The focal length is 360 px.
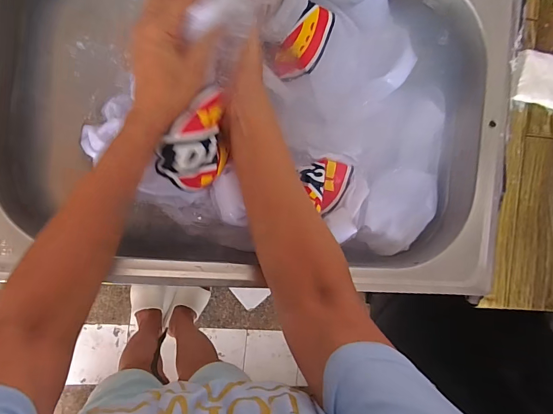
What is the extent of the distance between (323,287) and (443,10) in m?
0.384

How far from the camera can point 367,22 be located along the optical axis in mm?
480

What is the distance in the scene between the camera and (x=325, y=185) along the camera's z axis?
1.533 feet

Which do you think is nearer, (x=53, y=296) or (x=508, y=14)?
(x=53, y=296)

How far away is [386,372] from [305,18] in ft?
1.270

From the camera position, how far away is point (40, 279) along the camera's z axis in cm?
26.1

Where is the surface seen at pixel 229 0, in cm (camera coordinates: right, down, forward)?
(-4.2, -17.8, 31.5)

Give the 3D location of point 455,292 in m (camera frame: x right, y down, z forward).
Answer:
(0.215, 0.105, 0.476)

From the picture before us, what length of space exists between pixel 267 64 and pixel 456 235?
31.3cm

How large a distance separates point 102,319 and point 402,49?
1096 millimetres

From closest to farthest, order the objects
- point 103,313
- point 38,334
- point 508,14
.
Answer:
1. point 38,334
2. point 508,14
3. point 103,313

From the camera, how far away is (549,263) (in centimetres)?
51.9

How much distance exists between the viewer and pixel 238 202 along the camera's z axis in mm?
405

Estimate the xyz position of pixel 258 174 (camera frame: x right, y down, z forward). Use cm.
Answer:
(-2.0, -3.2, 36.5)

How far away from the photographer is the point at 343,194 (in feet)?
1.557

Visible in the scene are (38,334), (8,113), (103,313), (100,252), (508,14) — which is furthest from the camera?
(103,313)

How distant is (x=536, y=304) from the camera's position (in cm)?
51.2

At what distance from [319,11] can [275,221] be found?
0.268 metres

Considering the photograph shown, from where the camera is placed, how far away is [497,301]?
49.8 centimetres

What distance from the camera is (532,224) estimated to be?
19.89 inches

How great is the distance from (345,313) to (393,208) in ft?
0.684

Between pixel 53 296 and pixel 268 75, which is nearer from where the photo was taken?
pixel 53 296

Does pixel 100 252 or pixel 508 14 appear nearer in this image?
pixel 100 252
